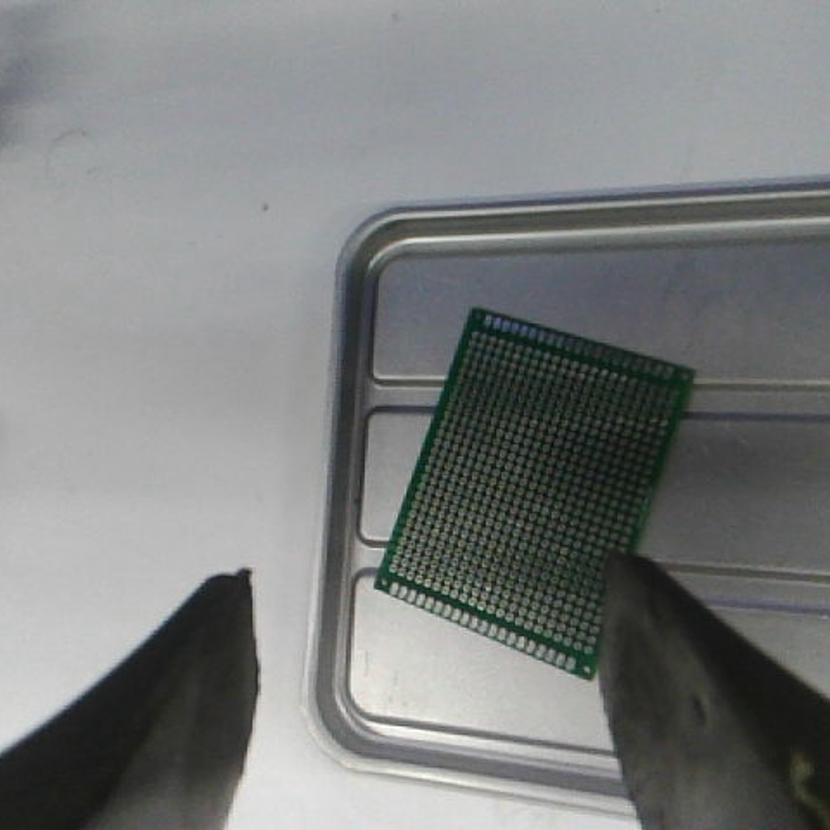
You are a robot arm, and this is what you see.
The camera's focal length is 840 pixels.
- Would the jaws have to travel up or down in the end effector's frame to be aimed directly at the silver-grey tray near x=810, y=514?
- Shift down.
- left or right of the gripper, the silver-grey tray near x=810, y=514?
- Right, no doubt.
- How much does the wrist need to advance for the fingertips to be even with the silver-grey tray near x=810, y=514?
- It's 7.6 centimeters.
